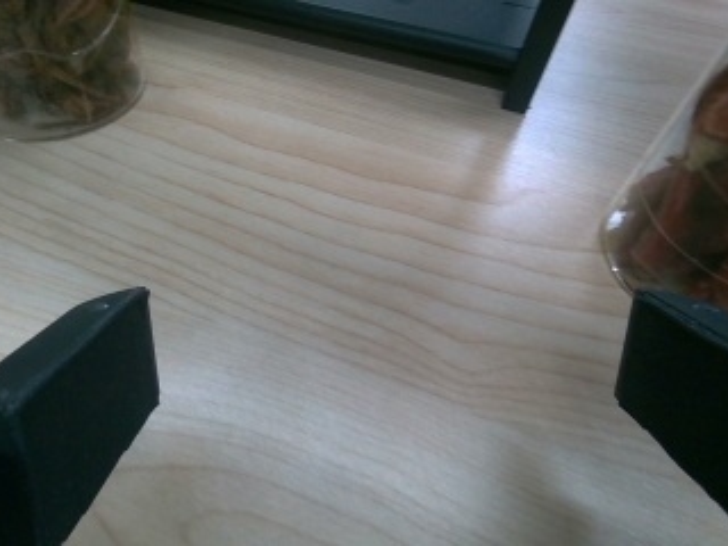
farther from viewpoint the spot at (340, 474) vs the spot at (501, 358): the spot at (501, 358)
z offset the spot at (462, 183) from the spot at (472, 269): 0.9 inches
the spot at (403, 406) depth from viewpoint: 4.6 inches
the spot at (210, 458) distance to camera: 4.1 inches
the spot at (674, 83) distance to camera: 8.7 inches
